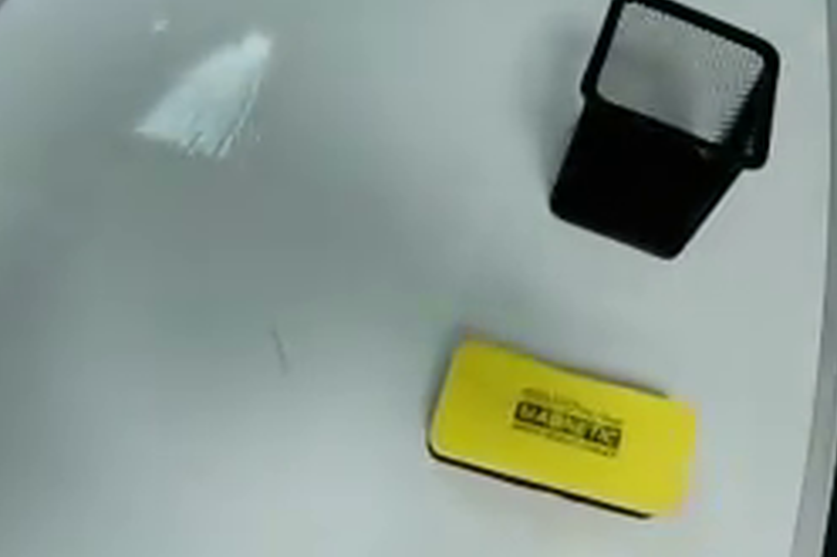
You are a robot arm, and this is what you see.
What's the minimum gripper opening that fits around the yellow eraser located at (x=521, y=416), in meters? About 0.048 meters.
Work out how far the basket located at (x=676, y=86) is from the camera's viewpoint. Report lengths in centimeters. About 31.5 centimeters.
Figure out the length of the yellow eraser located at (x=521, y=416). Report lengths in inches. About 4.3 inches.
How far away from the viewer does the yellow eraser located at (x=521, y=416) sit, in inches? About 11.5 inches.
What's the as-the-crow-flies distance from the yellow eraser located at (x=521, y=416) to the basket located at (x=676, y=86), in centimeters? About 17.4 centimeters.
